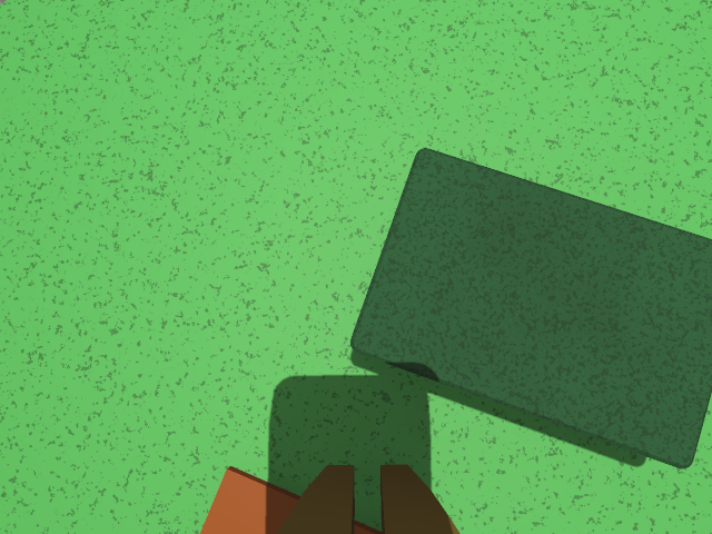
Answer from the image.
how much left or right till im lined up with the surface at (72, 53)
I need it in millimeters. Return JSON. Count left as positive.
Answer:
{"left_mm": 101}
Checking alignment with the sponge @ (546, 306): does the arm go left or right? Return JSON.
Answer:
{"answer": "right"}
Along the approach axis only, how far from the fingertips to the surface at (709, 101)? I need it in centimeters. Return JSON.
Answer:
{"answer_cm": 3.7}
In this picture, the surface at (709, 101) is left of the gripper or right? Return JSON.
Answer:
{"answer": "right"}
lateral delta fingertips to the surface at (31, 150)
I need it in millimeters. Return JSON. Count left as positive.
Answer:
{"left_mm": 113}
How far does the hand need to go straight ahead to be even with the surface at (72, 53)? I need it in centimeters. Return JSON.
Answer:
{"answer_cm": 4.9}
